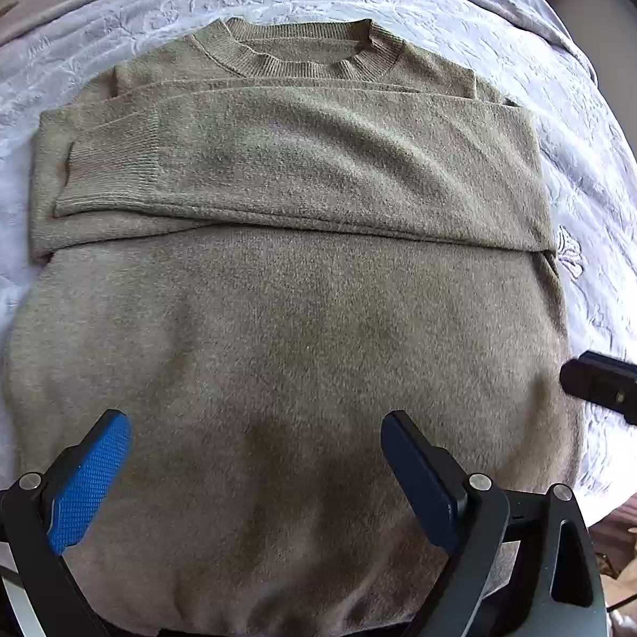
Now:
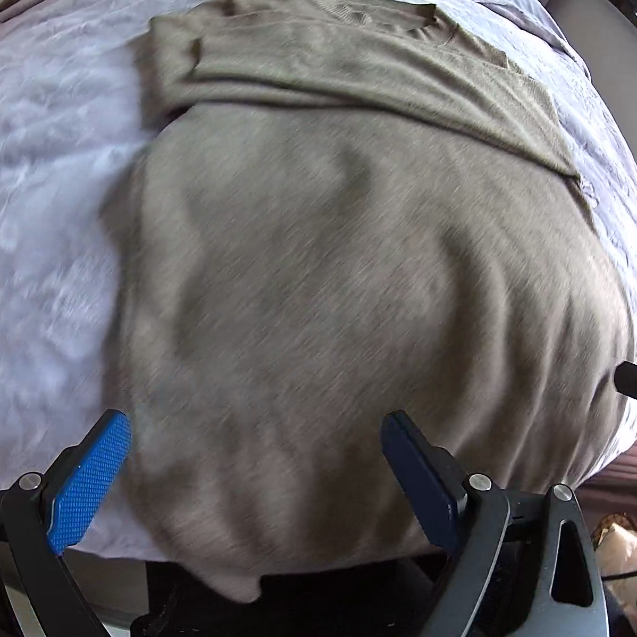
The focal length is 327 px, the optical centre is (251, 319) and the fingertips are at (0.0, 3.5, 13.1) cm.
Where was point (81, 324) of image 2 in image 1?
[0, 456]
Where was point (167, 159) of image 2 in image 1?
[27, 331]
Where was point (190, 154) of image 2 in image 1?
[44, 326]
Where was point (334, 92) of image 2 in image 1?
[188, 212]
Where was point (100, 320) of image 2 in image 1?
[10, 458]
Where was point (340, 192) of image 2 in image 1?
[164, 366]
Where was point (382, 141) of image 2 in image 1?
[232, 280]
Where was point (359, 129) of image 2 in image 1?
[206, 266]
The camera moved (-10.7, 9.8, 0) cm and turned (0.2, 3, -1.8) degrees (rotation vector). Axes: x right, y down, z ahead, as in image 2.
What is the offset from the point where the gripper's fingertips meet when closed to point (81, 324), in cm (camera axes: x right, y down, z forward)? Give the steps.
Match in image 1: (0, 456)
Lens distortion: too large to triangulate
Depth: about 17.0 cm
Right of the camera: about -9.8 cm
Down from the camera: about 0.2 cm
From the fingertips = (right, down, depth) - fingertips = (-9.8, 0.2, 17.0) - (0.0, 3.5, 13.1) = (-9.8, -3.3, 3.9) cm
Would the fingertips close on that exact spot? no
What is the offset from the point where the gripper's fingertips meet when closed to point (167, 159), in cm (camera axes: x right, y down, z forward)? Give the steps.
Match in image 1: (27, 331)
Lens distortion: too large to triangulate
Depth: about 17.3 cm
Right of the camera: about -5.0 cm
Down from the camera: about -9.6 cm
From the fingertips = (right, down, depth) - fingertips = (-5.0, -9.6, 17.3) - (0.0, 3.5, 13.1) = (-5.0, -13.1, 4.2) cm
Would the fingertips close on that exact spot? no
